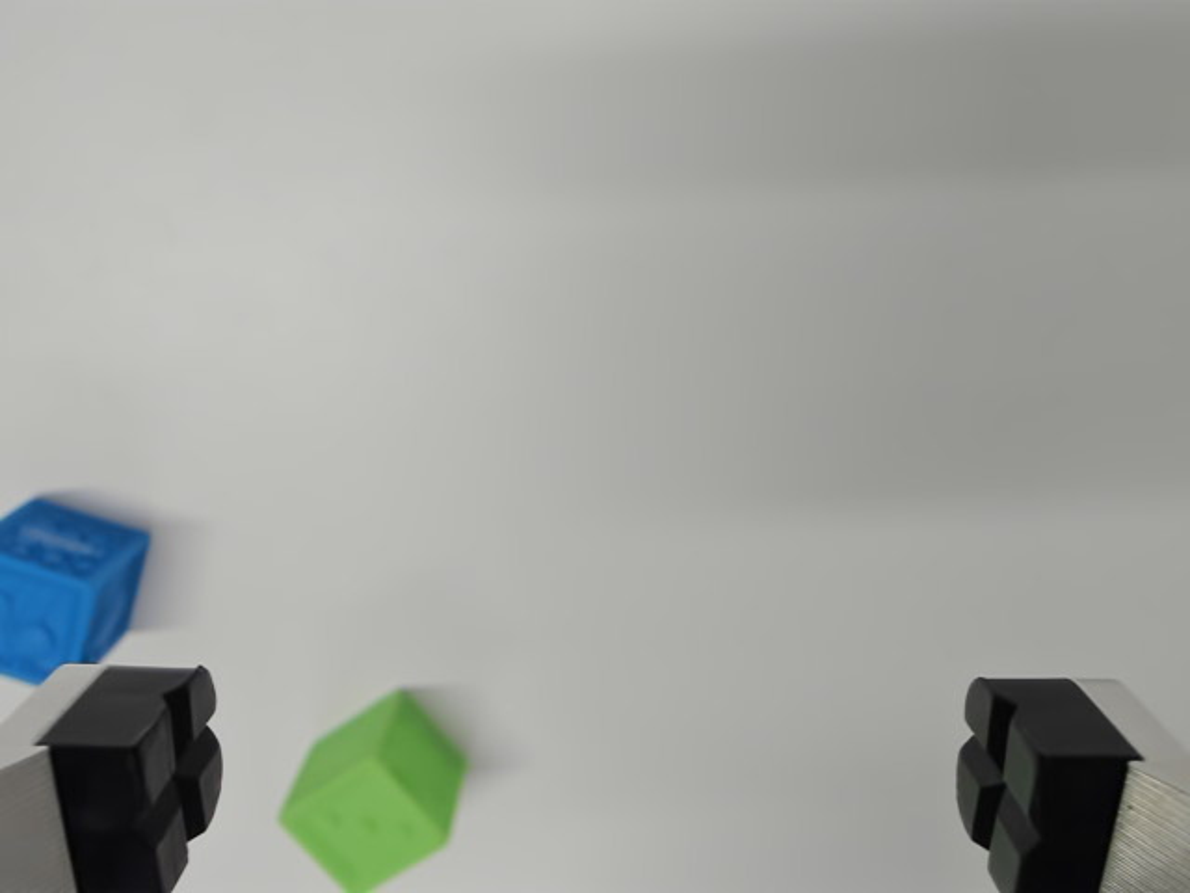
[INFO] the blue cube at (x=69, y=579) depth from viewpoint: 378 mm
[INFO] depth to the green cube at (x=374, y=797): 407 mm
